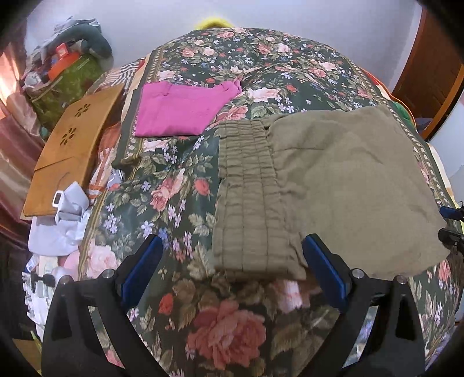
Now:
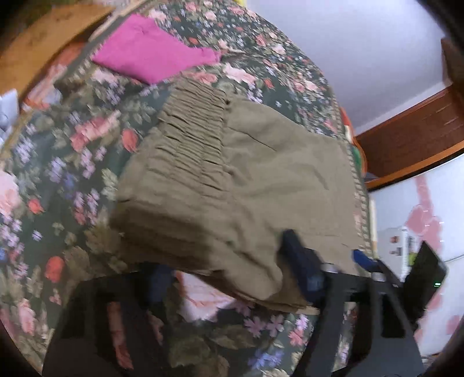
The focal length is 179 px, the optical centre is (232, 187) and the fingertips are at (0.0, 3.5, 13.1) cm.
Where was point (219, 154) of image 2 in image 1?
[276, 181]
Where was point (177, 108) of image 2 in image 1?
[230, 157]
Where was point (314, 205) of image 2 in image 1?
[372, 183]
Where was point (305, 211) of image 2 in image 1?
[365, 194]
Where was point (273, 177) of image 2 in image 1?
[328, 175]
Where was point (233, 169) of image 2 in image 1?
[291, 188]
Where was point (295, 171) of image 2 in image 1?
[346, 159]
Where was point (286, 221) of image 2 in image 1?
[348, 214]
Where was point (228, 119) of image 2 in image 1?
[273, 144]
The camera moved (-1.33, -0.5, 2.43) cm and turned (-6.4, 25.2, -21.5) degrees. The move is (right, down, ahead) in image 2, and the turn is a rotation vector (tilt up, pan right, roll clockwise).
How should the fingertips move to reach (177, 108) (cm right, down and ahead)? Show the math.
Match in image 1: (230, 157)
Lens distortion: too large to triangulate
Depth ≈ 12.3 cm
Right of the camera ≈ -4.3 cm
Down from the camera ≈ -6.0 cm
From the fingertips = (right, down, depth) - fingertips = (-4.3, -6.0, 12.3) - (0.0, 3.5, 13.1) = (-4.3, -9.5, -0.8) cm
Between the fingers? no
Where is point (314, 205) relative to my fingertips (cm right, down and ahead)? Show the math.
Match in image 1: (372, 183)
Lens distortion: too large to triangulate
Depth ≈ 15.2 cm
Right of the camera ≈ 7.5 cm
Down from the camera ≈ 1.7 cm
From the fingertips = (right, down, depth) - fingertips = (7.5, 1.7, 15.2) - (0.0, 3.5, 13.1) = (7.5, -1.8, 2.1) cm
Between the fingers? no
